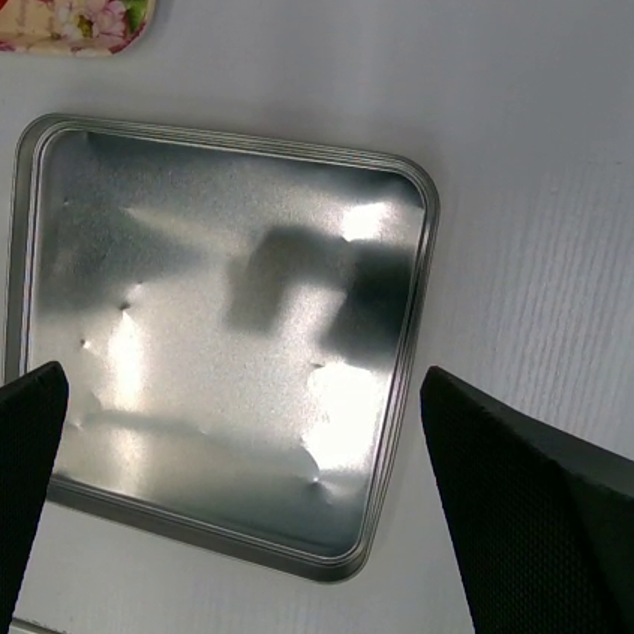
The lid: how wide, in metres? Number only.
0.193
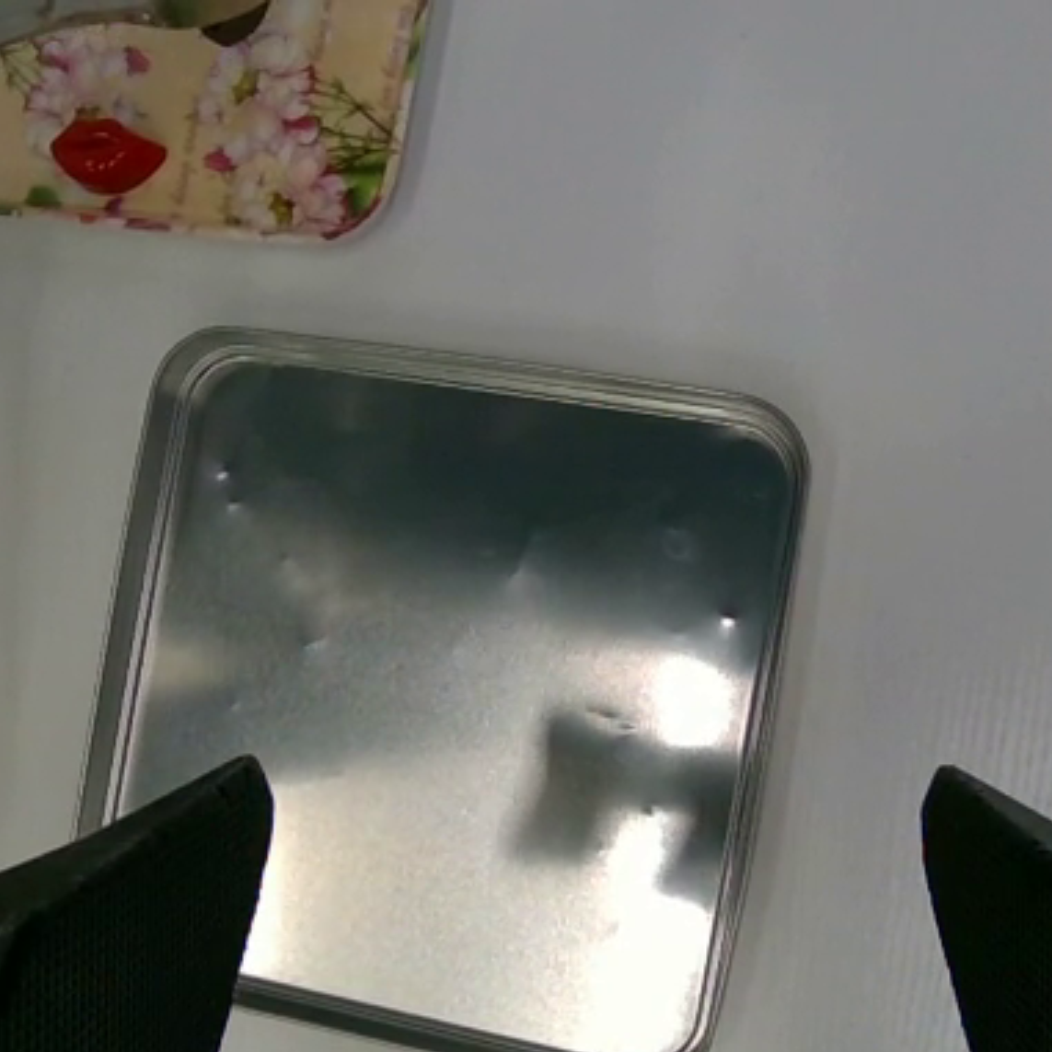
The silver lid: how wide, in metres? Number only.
0.192
